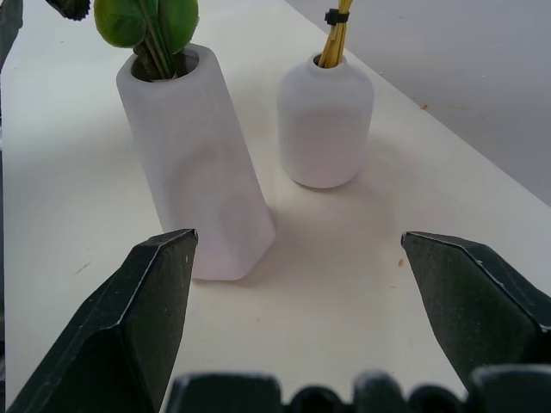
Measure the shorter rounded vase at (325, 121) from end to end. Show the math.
True size ~ 9.3 cm
Endpoints: (325, 69), (325, 188)
Size in pixels = 188 - 69 = 119 px
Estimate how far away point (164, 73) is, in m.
0.15
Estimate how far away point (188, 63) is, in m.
0.15
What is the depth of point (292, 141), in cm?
25.6
